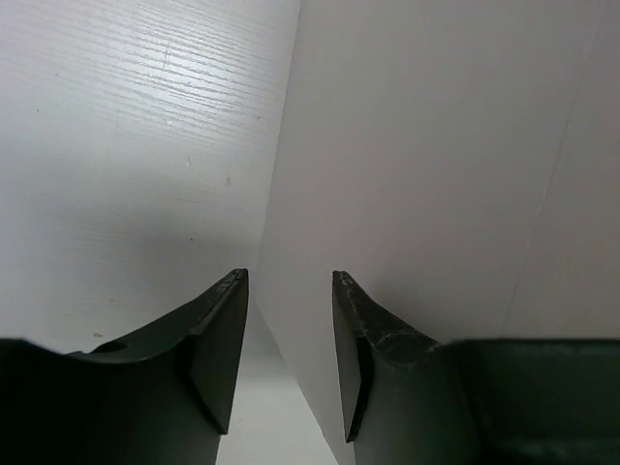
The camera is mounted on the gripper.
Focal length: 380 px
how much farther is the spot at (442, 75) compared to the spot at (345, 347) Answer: 2.4cm
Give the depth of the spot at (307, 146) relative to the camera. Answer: 23.2cm
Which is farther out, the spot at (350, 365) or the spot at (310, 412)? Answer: the spot at (310, 412)
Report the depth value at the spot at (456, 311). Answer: 11.2cm
